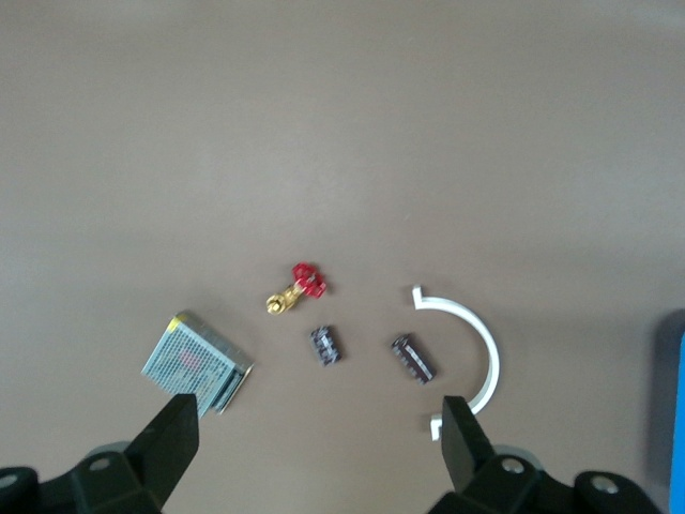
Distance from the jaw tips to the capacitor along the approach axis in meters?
That'd be 0.373 m.
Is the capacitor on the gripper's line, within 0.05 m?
No.
